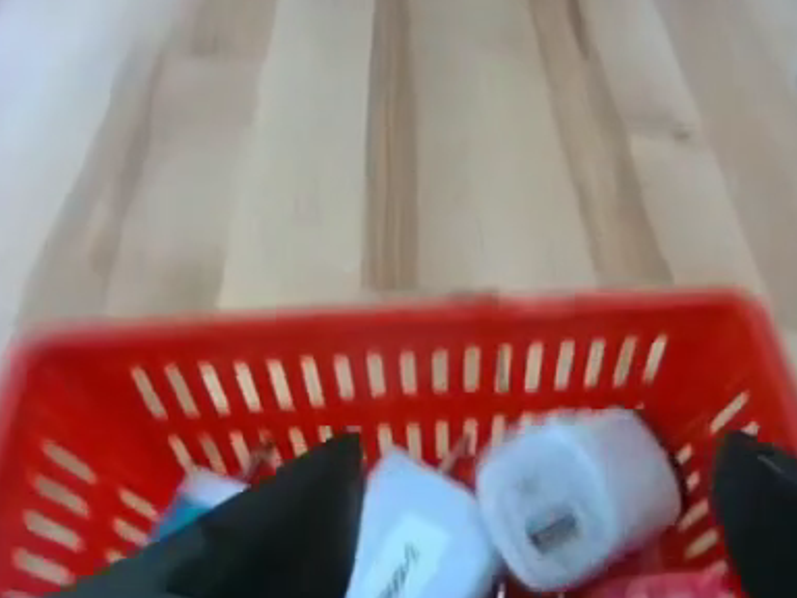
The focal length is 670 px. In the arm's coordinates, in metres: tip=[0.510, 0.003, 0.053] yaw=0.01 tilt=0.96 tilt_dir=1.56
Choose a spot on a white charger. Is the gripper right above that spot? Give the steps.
White charger: pixel (578, 499)
Where the gripper would land: (528, 517)
Offset right in the picture ≈ 0.009 m
Offset up in the picture ≈ 0.001 m
Picture right, in the arm's axes = (cos(yaw), sin(yaw)) = (cos(0.01), sin(0.01)) = (1.000, 0.010)
Picture up, in the arm's axes = (-sin(yaw), cos(yaw)) = (-0.010, 1.000)
Move = offset right × picture right + offset up × picture up = 0.009 × (1.000, 0.010) + 0.001 × (-0.010, 1.000) = (0.009, 0.001) m
Target = tip + move = (0.510, 0.003) + (0.009, 0.001) = (0.519, 0.004) m
Length of the move = √(0.009² + 0.001²) = 0.009 m
Lined up (within 0.02 m)? 0.009 < 0.02, so yes
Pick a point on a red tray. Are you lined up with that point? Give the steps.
Red tray: pixel (436, 378)
Where the gripper would land: (528, 517)
Offset right in the picture ≈ -0.020 m
Offset up in the picture ≈ 0.033 m
Picture right, in the arm's axes = (cos(yaw), sin(yaw)) = (cos(0.01), sin(0.01)) = (1.000, 0.010)
Picture up, in the arm's axes = (-sin(yaw), cos(yaw)) = (-0.010, 1.000)
Move = offset right × picture right + offset up × picture up = -0.020 × (1.000, 0.010) + 0.033 × (-0.010, 1.000) = (-0.020, 0.033) m
Target = tip + move = (0.510, 0.003) + (-0.020, 0.033) = (0.490, 0.036) m
Length of the move = √((-0.020)² + 0.033²) = 0.039 m
Lined up (within 0.02 m)? 0.039 ≥ 0.02, so no
